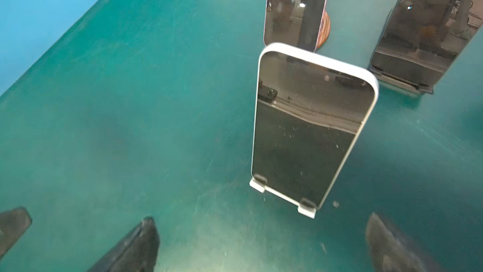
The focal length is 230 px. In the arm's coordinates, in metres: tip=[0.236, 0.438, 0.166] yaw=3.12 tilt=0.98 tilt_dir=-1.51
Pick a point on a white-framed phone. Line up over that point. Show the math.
White-framed phone: at (311, 129)
Going straight down, the gripper lands at: (274, 241)
Error right in the image ≈ 0.036 m
Error up in the image ≈ 0.070 m
Image right, in the arm's axes = (cos(yaw), sin(yaw)) = (cos(3.12), sin(3.12)) = (-1.000, 0.022)
Image up, in the arm's axes = (-sin(yaw), cos(yaw)) = (-0.022, -1.000)
Move = error right × image right + error up × image up = 0.036 × (-1.000, 0.022) + 0.070 × (-0.022, -1.000) = (-0.038, -0.069) m
New position = tip + move = (0.236, 0.438) + (-0.038, -0.069) = (0.198, 0.369) m
Distance to move = √((-0.038)² + (-0.069)²) = 0.079 m
Lined up already (within 0.02 m)? 0.079 ≥ 0.02, so no
